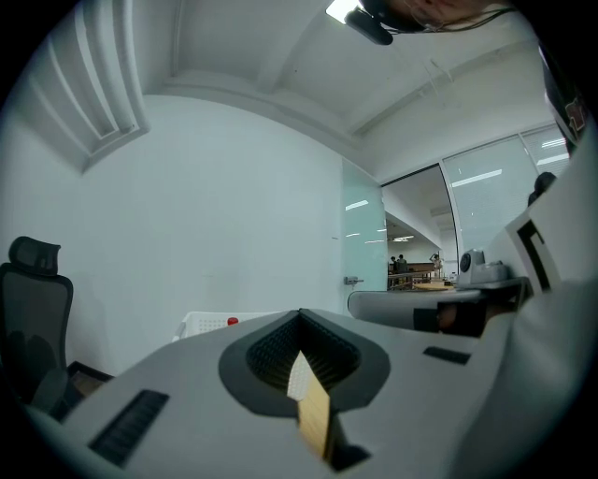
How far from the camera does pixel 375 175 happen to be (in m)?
2.007

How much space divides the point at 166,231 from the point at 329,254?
1.300 metres

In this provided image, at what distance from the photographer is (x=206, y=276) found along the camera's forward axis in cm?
79.7

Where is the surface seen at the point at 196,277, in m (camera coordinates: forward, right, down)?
(0.767, -0.643, 0.237)

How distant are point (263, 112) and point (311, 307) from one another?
2.138 meters

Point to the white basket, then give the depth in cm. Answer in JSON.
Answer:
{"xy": [198, 324], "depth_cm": 37.0}

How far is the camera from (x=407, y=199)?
3.044 metres

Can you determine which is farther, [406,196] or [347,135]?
[406,196]

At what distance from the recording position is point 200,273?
2.566ft

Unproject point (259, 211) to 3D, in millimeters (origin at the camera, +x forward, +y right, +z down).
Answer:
(1026, -293, -210)

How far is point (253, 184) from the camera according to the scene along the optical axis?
1.021 m

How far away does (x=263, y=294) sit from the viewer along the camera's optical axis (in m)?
0.974

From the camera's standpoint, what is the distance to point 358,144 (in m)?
2.152

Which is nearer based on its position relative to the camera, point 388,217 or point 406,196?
point 388,217

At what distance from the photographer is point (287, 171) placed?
3.892ft

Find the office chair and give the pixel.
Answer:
(29, 322)

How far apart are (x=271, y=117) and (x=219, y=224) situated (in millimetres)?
1431

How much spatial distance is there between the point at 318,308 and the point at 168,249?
48.72 inches

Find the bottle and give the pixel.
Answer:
(231,322)

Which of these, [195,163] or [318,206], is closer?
[195,163]
